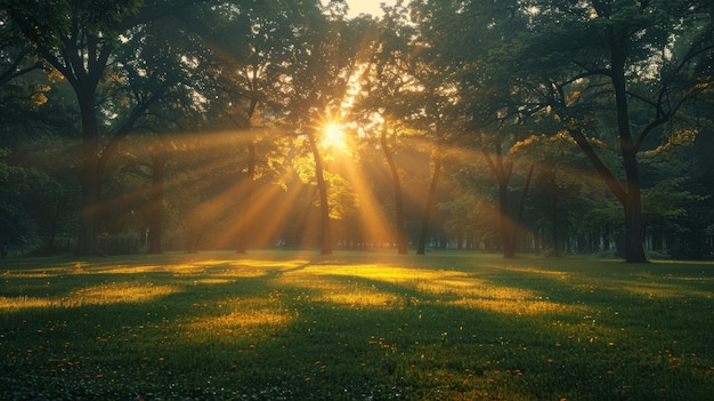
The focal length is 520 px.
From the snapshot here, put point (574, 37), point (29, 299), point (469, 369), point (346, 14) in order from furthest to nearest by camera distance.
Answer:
point (346, 14), point (574, 37), point (29, 299), point (469, 369)

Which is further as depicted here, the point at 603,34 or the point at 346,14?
the point at 346,14

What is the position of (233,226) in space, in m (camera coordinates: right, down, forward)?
(-19.08, 4.04, 79.81)

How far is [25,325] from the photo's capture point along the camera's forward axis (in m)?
9.85

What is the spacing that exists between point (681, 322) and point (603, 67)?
28.7m

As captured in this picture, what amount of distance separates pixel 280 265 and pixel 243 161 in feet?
110

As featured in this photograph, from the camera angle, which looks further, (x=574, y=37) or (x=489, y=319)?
(x=574, y=37)

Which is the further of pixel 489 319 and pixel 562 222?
pixel 562 222

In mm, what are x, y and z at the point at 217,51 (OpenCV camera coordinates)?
(-10954, -11624, 40594)

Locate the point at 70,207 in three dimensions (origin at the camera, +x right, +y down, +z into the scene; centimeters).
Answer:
(-3075, 73, 5550)

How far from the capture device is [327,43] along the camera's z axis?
165ft

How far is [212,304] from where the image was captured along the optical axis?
42.2 ft

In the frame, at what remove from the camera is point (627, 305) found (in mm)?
12648

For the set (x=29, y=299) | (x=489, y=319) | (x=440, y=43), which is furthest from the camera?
(x=440, y=43)

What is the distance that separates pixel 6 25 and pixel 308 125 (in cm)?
2680

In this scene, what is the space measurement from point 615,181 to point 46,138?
50.7 meters

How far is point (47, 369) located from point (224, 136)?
43219mm

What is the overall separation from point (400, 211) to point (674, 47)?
36.8 metres

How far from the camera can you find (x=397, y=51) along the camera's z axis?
47.8 meters

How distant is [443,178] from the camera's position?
6288cm

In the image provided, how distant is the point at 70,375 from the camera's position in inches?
260

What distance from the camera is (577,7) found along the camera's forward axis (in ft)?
104

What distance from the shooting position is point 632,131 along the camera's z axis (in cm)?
3988
